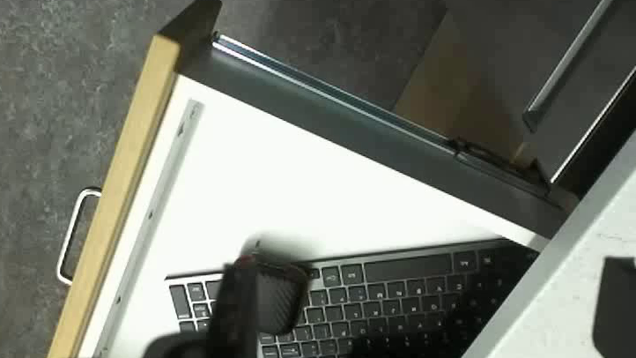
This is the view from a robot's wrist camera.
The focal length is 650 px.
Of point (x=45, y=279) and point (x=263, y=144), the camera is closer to point (x=263, y=144).
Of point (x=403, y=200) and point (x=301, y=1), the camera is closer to point (x=403, y=200).
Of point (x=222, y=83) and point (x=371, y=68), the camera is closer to point (x=222, y=83).
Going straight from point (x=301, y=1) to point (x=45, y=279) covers 90 cm.
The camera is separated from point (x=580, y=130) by 49 cm.
